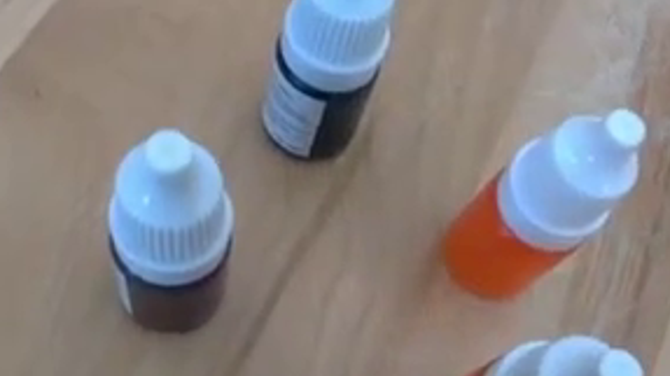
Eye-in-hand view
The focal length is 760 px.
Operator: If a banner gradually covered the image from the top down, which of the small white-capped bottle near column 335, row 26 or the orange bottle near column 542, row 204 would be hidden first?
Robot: the small white-capped bottle
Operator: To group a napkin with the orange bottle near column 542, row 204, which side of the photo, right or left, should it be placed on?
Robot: right
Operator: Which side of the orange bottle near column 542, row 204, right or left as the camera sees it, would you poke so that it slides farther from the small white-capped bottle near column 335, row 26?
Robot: left
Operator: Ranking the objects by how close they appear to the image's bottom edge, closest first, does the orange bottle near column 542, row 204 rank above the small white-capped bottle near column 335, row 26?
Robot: yes
